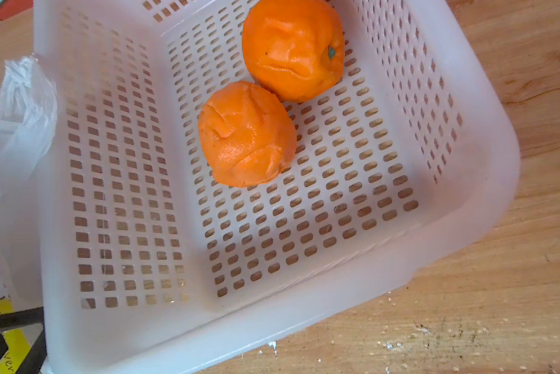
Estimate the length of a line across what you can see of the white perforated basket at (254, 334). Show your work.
True size ≈ 27.2 cm
Edge pixels: (37, 178), (445, 1)
Size in the image = sqrt((445 - 37)^2 + (178 - 1)^2) = 445 px
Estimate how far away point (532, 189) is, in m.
0.247
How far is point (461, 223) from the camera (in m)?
0.157
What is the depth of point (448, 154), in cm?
21.0
